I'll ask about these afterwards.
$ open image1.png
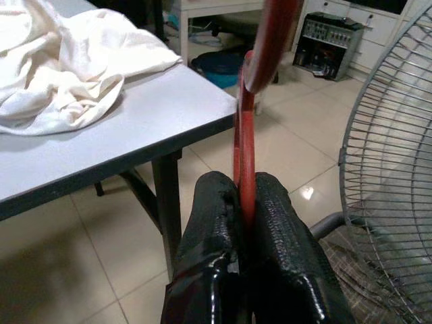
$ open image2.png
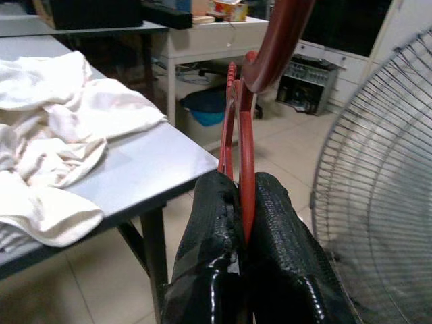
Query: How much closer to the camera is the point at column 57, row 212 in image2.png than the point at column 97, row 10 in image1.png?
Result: 130 millimetres
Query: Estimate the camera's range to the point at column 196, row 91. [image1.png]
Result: 300 millimetres
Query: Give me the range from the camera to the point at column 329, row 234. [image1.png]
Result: 502 millimetres
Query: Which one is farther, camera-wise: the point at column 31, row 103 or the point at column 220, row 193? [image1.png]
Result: The point at column 31, row 103
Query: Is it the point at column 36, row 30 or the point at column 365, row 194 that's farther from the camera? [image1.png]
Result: The point at column 365, row 194
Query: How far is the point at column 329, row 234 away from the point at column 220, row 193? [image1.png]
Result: 495 millimetres
